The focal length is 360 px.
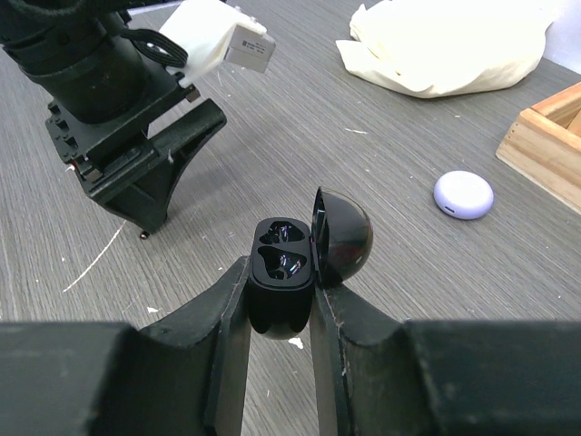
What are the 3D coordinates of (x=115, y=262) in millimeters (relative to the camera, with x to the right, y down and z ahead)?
(-135, 32, 282)

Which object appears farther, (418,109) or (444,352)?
(418,109)

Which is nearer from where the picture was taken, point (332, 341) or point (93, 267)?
point (332, 341)

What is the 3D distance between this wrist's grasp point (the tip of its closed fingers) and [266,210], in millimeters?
170

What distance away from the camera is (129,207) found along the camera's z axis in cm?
25.7

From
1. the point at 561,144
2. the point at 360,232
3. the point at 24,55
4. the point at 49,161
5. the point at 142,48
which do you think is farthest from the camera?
the point at 49,161

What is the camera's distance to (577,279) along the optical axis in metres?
0.273

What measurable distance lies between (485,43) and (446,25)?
0.049 metres

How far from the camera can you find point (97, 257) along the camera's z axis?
0.284 meters

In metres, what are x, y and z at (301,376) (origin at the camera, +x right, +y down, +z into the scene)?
(0.010, 0.100, 0.230)

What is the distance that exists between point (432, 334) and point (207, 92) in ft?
1.462

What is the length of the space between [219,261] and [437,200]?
195 millimetres

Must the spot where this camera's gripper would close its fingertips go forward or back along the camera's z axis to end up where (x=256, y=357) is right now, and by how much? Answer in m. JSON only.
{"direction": "forward", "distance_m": 0.087}

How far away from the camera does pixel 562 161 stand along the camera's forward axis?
30.7cm

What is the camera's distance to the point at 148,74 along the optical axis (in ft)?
0.717

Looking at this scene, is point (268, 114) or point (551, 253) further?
point (268, 114)

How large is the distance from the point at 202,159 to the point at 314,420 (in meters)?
0.252

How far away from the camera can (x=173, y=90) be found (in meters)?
0.213

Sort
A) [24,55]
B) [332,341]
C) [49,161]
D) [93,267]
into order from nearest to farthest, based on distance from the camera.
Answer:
[332,341] → [24,55] → [93,267] → [49,161]

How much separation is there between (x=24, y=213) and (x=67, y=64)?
19.4cm

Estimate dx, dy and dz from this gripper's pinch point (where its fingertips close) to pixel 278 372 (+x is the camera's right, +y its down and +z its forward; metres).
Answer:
(-0.003, 0.080, 0.082)

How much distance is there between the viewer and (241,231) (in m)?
0.301

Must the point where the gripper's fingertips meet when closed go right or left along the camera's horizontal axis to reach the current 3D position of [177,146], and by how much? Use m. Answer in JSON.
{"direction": "left", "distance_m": 0.067}

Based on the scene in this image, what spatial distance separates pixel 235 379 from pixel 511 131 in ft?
1.161

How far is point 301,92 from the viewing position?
43.2 centimetres

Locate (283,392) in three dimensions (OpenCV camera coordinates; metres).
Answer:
(-0.001, 0.107, 0.224)

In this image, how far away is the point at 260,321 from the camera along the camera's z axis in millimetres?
116
